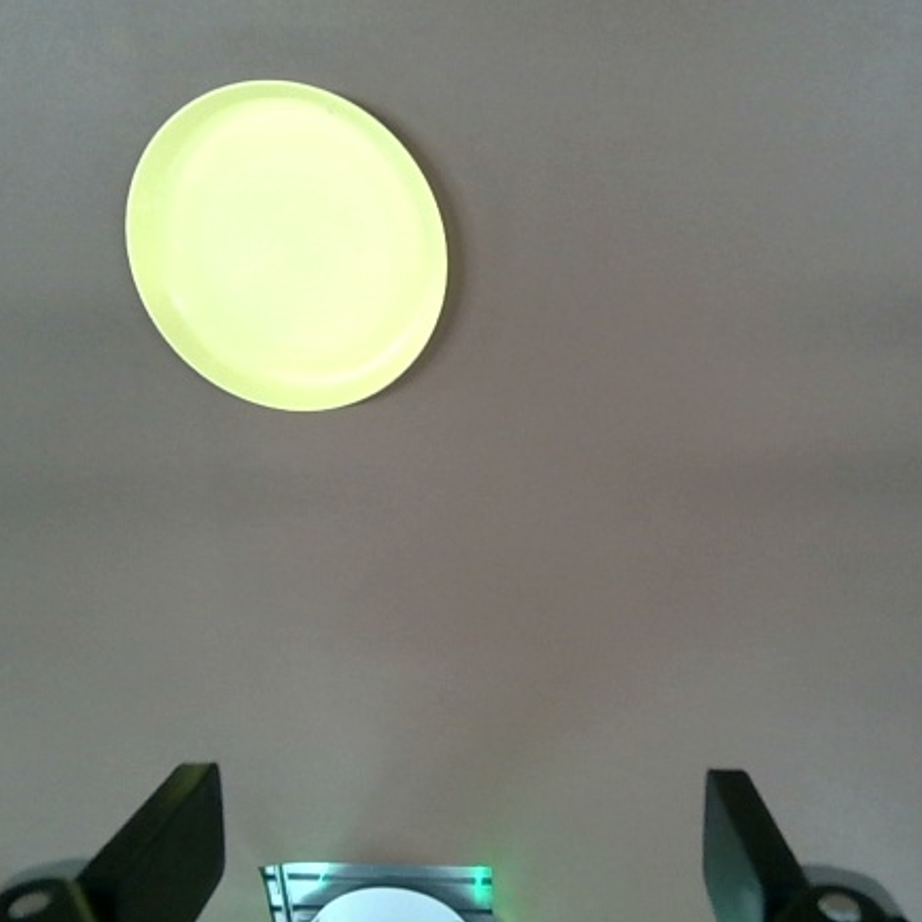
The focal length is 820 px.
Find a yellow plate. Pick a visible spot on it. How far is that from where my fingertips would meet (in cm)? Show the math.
Where the fingertips would meet: at (472, 789), depth ≈ 16.4 cm
Yellow plate: at (282, 221), depth ≈ 47.6 cm
Forward = object depth - fingertip depth = 47.6 - 16.4 = 31.2 cm
Right of the fingertips ≈ -13.1 cm
Down from the fingertips ≈ -21.7 cm
Total distance = √(forward² + right² + down²) = √(31.2² + (-13.1)² + (-21.7)²) = 40.2 cm
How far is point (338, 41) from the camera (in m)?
0.439
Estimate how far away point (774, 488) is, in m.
0.538
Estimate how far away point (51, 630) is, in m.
0.599
